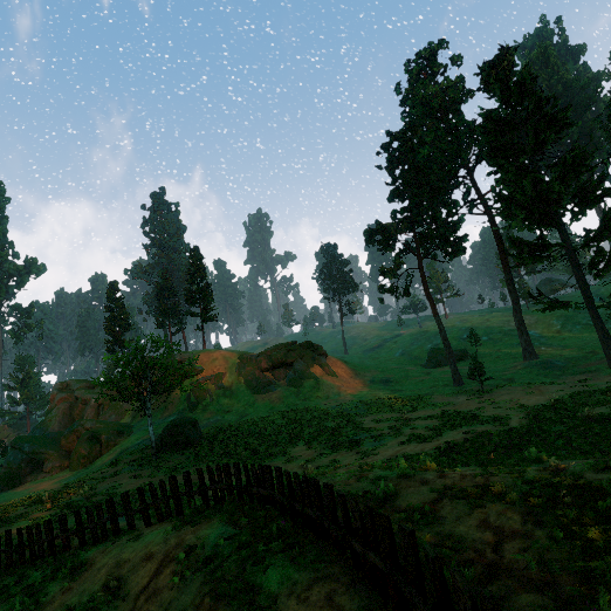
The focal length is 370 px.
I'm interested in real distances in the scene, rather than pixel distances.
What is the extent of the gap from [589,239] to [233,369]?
4049 cm

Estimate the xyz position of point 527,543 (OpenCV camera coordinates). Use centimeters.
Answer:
(335, 362, 569)

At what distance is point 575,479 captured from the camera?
23.1ft

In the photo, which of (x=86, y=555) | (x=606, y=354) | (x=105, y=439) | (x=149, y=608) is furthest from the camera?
(x=105, y=439)

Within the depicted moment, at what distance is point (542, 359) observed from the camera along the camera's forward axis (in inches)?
1579

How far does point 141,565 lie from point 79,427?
39330 mm

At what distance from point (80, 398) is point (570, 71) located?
371ft

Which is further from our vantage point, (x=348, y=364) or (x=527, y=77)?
(x=348, y=364)

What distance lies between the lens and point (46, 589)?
10567 millimetres

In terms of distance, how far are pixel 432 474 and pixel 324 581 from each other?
16.2 ft

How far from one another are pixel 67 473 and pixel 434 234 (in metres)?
46.5

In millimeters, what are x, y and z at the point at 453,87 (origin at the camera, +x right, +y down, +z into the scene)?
(18791, -27738, 49234)

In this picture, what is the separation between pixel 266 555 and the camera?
6.79 m

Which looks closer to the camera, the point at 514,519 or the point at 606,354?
the point at 514,519

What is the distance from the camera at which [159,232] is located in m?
78.8

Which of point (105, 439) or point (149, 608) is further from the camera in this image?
point (105, 439)

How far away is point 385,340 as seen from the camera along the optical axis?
78292 mm

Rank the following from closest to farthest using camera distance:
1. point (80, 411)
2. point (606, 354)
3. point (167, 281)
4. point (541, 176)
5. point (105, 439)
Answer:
1. point (606, 354)
2. point (541, 176)
3. point (105, 439)
4. point (80, 411)
5. point (167, 281)

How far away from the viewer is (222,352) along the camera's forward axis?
168ft

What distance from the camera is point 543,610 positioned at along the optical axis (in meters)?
4.33

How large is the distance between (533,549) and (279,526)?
467 centimetres

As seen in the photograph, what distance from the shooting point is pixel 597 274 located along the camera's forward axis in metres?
33.1

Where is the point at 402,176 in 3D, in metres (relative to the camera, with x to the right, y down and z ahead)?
(10.87, -14.57, 43.30)
